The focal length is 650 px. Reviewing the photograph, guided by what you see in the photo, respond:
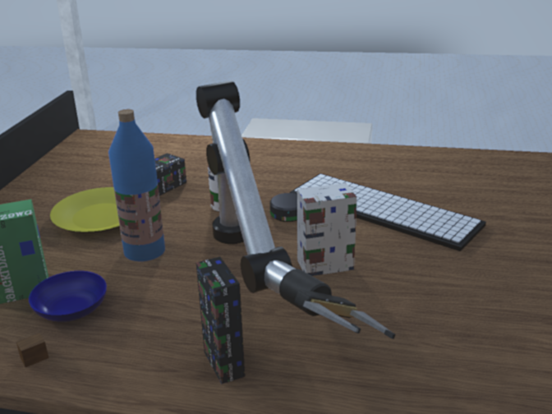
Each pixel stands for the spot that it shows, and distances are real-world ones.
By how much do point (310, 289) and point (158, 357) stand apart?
11.17 inches

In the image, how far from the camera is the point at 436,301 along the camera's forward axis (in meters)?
1.19

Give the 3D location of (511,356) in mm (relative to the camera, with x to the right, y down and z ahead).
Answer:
(379, 240, 1060)

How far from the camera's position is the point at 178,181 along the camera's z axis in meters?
1.63

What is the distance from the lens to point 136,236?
1.30 m

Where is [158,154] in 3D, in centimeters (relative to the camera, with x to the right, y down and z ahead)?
(-33.5, -14.9, 182.7)

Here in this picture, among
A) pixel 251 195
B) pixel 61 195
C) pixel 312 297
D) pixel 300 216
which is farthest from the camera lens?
pixel 61 195

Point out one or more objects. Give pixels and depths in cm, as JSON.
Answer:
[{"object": "bowl", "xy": [68, 296], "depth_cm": 121.8}, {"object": "box", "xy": [11, 249], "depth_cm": 116.6}, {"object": "plate", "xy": [87, 210], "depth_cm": 152.6}]

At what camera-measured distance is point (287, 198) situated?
149.3cm

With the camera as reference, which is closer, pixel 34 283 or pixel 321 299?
pixel 321 299

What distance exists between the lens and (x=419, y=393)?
3.246ft

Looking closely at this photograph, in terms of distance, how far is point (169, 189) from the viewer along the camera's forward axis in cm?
161.6

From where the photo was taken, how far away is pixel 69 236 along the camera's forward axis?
142.9 centimetres

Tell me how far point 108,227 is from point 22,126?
498 mm

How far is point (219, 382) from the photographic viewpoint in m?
1.01

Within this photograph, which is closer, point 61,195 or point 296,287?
point 296,287

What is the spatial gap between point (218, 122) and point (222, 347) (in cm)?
46.9

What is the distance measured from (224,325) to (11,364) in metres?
0.39
